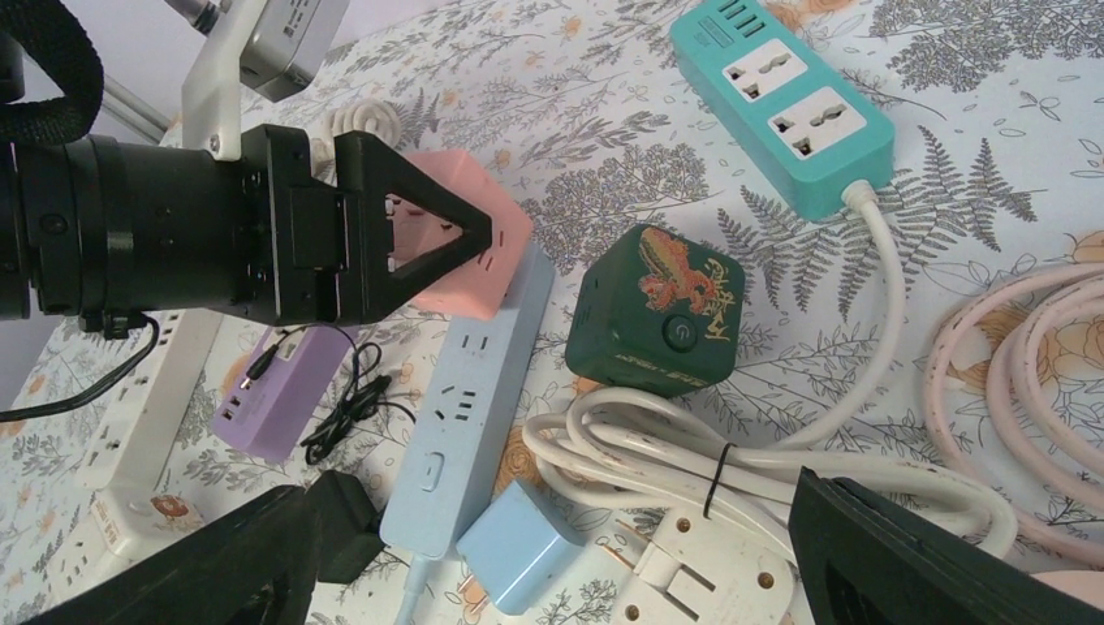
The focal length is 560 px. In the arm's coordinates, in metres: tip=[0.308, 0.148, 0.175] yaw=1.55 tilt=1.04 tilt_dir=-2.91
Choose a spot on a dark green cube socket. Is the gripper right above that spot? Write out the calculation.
Dark green cube socket: at (660, 292)
Where the gripper would land: (724, 592)
Gap right in the picture: about 0.000 m
Gap up in the picture: about 0.103 m
Picture right, in the arm's axes = (cos(yaw), sin(yaw)) = (cos(1.55), sin(1.55)) = (0.021, 1.000)
Picture up, in the arm's axes = (-sin(yaw), cos(yaw)) = (-1.000, 0.021)
Move = gap right * picture right + gap up * picture up = 0.000 * (0.021, 1.000) + 0.103 * (-1.000, 0.021) = (-0.103, 0.002) m
Target = tip + move = (0.308, 0.148) + (-0.103, 0.002) = (0.205, 0.150) m
Distance to move = sqrt((-0.103)^2 + 0.002^2) = 0.103 m
Lined up (within 0.02 m)? 0.103 >= 0.02, so no
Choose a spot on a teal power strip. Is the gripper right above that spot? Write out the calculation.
Teal power strip: at (810, 129)
Where the gripper would land: (724, 592)
Gap right in the picture: about 0.073 m
Gap up in the picture: about 0.197 m
Picture right, in the arm's axes = (cos(yaw), sin(yaw)) = (cos(1.55), sin(1.55)) = (0.021, 1.000)
Picture up, in the arm's axes = (-sin(yaw), cos(yaw)) = (-1.000, 0.021)
Move = gap right * picture right + gap up * picture up = 0.073 * (0.021, 1.000) + 0.197 * (-1.000, 0.021) = (-0.195, 0.077) m
Target = tip + move = (0.308, 0.148) + (-0.195, 0.077) = (0.113, 0.225) m
Distance to move = sqrt((-0.195)^2 + 0.077^2) = 0.210 m
Lined up (within 0.02 m)? 0.210 >= 0.02, so no
